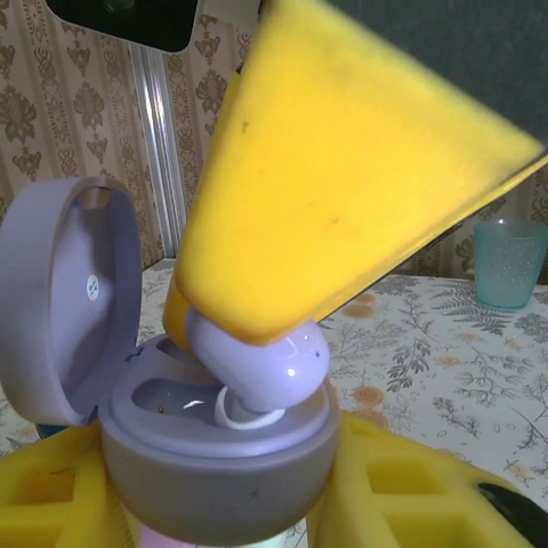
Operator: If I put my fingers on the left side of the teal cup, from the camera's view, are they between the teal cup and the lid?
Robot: yes
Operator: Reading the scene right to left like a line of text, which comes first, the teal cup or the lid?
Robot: the teal cup
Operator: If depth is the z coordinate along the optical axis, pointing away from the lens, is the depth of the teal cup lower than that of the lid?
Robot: no
